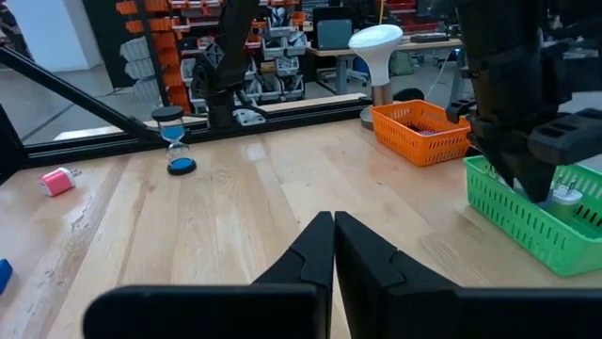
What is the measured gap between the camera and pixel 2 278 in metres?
0.30

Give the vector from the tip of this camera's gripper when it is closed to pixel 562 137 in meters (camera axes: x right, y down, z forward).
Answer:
(0.178, -0.043, 0.109)

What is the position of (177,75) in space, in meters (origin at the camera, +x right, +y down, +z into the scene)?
(-0.973, -0.742, 2.359)

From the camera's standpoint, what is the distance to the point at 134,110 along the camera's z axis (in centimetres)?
282.3

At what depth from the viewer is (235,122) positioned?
616 mm

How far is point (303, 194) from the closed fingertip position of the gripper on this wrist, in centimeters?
30.9

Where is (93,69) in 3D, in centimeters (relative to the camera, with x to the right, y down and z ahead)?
(-327.8, -160.0, 473.1)

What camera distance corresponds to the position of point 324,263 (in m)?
0.07

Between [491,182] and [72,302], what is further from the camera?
[491,182]

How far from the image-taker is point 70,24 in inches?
163.62

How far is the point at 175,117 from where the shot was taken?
0.45 meters

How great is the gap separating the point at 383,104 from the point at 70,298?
1.814 feet

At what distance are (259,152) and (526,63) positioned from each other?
0.40 metres

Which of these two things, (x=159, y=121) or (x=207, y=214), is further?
(x=159, y=121)

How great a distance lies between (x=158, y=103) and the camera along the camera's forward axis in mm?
2476

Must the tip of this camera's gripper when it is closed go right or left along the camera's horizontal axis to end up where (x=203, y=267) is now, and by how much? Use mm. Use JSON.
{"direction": "left", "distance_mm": 111}

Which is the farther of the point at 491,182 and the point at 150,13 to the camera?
the point at 150,13

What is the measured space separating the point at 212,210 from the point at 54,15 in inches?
210.58

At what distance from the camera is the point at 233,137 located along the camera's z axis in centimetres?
61.3

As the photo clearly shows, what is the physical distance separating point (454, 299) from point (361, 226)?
0.181 ft

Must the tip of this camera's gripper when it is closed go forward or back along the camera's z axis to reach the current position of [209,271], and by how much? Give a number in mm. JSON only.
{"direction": "forward", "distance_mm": 195}

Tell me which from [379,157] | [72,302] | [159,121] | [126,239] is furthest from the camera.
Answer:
[379,157]

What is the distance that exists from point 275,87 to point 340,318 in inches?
83.21

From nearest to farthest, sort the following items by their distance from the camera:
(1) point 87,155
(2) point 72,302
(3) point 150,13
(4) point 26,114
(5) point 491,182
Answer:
(2) point 72,302 → (5) point 491,182 → (1) point 87,155 → (3) point 150,13 → (4) point 26,114

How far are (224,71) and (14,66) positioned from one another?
312 mm

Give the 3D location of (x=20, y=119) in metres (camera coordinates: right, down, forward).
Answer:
(-2.913, -0.537, 3.111)

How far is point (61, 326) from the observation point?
0.26 m
